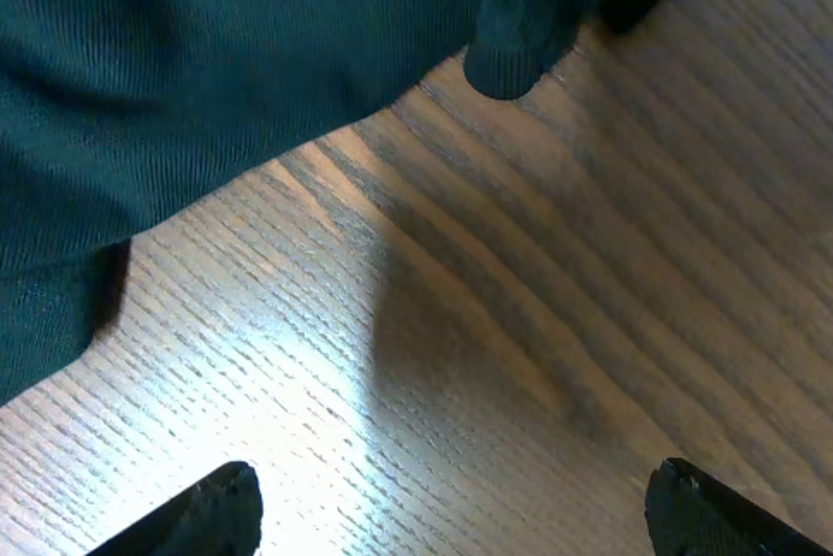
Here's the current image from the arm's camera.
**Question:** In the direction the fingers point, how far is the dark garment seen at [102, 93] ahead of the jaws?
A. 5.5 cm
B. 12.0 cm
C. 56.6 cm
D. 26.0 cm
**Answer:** A

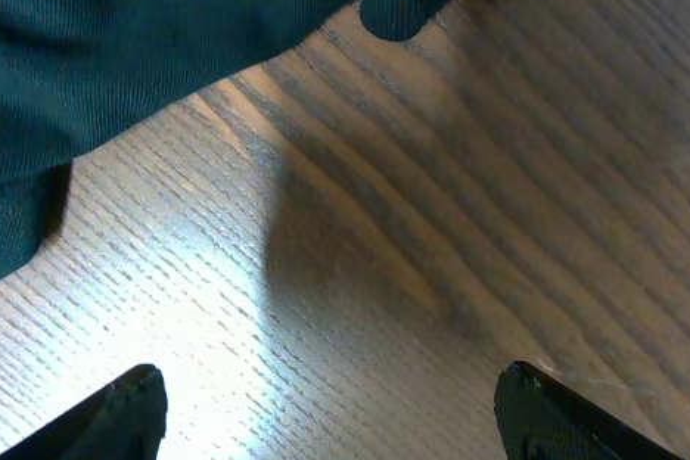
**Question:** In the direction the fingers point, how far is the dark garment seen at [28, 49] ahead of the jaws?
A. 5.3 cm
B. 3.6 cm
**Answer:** A

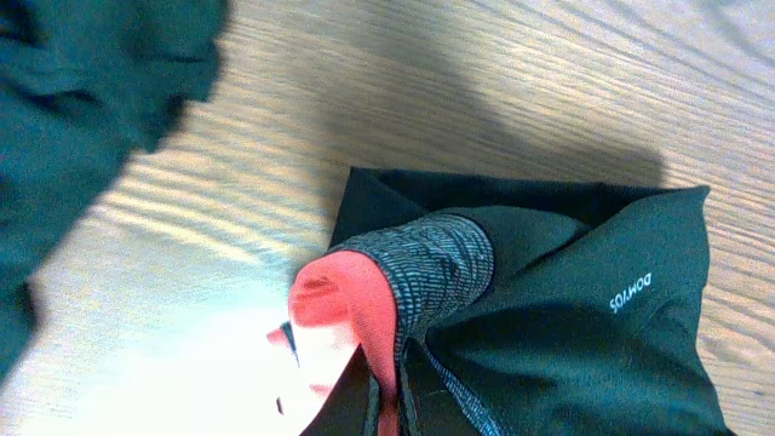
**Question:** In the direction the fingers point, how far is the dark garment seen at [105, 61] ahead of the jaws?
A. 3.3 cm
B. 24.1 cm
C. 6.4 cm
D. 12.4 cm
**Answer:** D

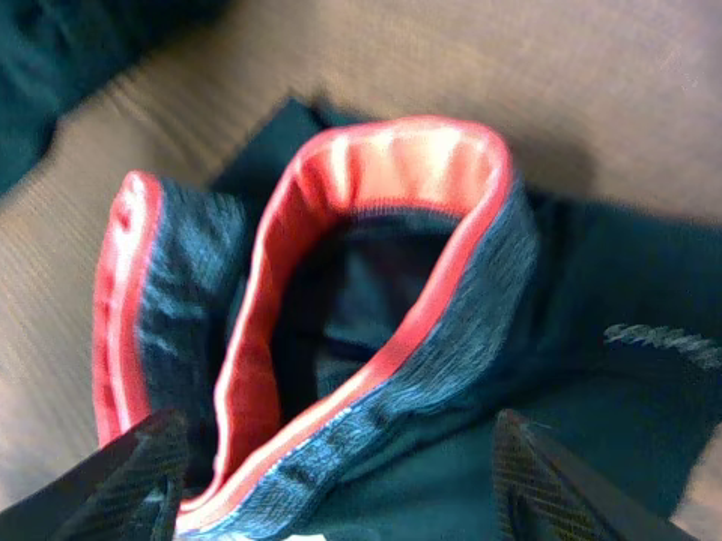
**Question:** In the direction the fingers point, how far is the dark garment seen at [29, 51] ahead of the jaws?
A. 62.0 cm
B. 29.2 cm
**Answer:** B

